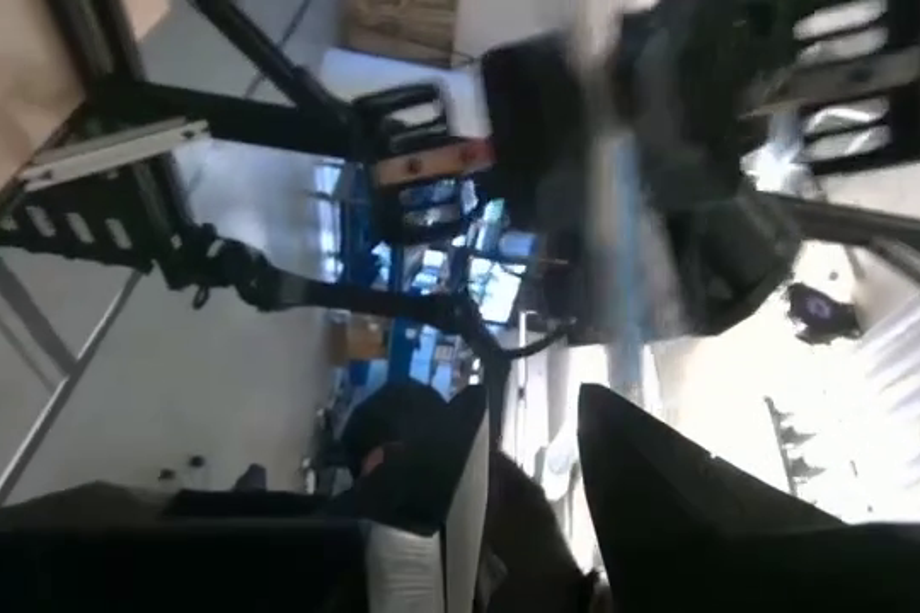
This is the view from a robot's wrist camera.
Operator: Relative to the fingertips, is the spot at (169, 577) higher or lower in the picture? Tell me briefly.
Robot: In the picture, the spot at (169, 577) appears lower than the fingertips.
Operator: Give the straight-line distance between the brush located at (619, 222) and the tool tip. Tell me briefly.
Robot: Looks like 4.7 cm.
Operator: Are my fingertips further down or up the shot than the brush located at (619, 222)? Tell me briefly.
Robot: The fingertips are further down in the shot.
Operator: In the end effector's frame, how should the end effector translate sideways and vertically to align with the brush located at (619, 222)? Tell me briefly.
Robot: Shift 1.9 cm to the right and 3.2 cm up.
